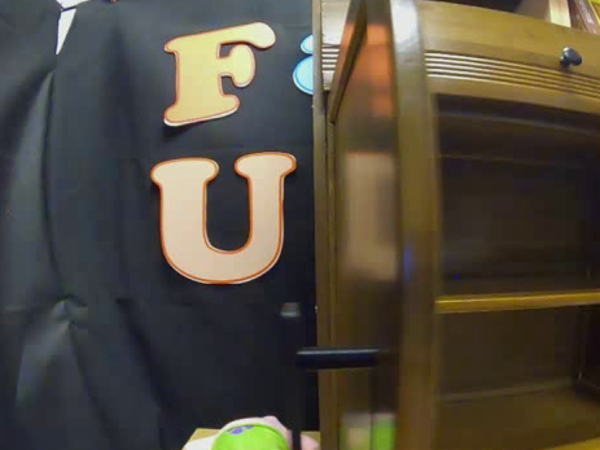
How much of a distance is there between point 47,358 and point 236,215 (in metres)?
0.55

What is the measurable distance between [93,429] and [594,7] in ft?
4.81

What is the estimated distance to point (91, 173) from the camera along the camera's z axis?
90.1cm

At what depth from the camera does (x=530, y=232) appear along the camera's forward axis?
2.297 ft

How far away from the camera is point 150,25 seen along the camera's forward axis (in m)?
0.98

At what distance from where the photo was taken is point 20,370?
0.65 m

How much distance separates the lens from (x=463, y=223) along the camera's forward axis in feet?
2.31

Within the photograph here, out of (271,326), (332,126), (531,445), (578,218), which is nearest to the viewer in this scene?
(332,126)

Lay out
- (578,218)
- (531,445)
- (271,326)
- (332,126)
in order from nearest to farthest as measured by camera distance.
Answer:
(332,126) → (531,445) → (578,218) → (271,326)

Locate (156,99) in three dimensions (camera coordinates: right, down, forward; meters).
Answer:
(-0.351, -0.357, 0.935)

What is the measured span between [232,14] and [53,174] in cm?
64.5

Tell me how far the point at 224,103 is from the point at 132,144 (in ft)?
0.81

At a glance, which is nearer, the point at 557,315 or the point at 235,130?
the point at 557,315

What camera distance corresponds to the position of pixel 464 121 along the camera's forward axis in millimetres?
417

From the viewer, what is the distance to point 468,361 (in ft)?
2.35

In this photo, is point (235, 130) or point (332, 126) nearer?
point (332, 126)

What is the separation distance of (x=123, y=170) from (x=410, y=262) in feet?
3.04

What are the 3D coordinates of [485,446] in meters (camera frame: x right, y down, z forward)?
(0.287, 0.382, 0.508)

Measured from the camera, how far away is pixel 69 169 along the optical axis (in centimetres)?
86.5

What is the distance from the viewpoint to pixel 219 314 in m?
0.91

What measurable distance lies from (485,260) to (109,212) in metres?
0.83

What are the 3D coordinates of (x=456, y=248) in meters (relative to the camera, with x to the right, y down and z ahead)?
(0.281, 0.043, 0.705)

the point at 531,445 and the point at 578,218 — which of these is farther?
the point at 578,218
